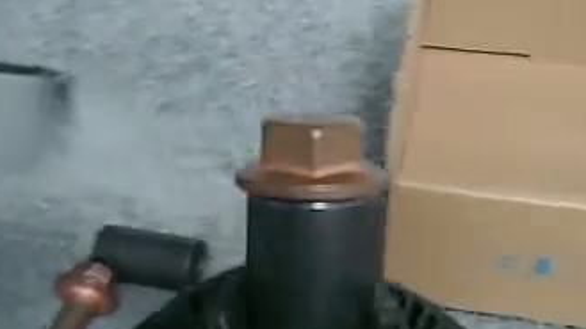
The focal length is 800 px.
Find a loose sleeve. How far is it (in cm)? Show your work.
Location: (150, 253)
Edge pixels: (91, 249), (202, 267)
Size in pixels = √((202 - 91)² + (267 - 249)²) = 112 px
Physical size ≈ 3.6 cm
Depth = focal length × physical size / size in pixels = 800 × 3.6 / 112 = 25.7 cm
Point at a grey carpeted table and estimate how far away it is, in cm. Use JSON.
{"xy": [116, 34], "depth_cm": 38.5}
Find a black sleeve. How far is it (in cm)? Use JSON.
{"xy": [316, 276], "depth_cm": 10.3}
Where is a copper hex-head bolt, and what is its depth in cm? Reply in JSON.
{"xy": [316, 155], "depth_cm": 10.1}
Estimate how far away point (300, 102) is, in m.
0.341
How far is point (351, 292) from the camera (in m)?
0.106
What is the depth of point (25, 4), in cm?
41.0
